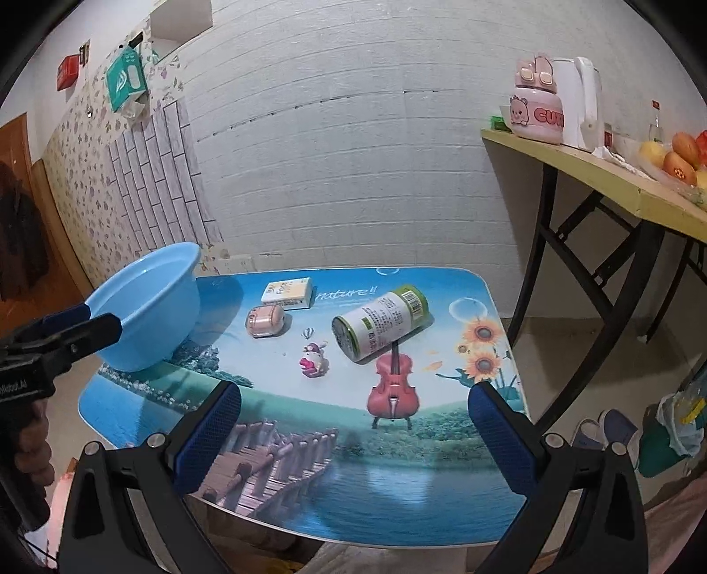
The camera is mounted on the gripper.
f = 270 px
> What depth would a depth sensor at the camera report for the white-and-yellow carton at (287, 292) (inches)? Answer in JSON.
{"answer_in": 13.8}
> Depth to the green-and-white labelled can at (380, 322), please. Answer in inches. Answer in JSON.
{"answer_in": 10.0}
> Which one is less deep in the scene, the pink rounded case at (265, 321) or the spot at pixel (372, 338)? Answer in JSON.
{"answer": "spot at pixel (372, 338)"}
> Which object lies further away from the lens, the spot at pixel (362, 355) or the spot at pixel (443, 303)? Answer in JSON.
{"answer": "spot at pixel (443, 303)"}
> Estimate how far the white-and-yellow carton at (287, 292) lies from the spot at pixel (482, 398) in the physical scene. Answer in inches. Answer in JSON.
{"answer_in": 11.7}
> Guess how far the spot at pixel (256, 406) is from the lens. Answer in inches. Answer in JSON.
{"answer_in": 9.3}
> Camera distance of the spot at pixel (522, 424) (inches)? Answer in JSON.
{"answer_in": 2.8}
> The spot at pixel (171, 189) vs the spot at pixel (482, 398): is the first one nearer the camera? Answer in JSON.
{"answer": false}
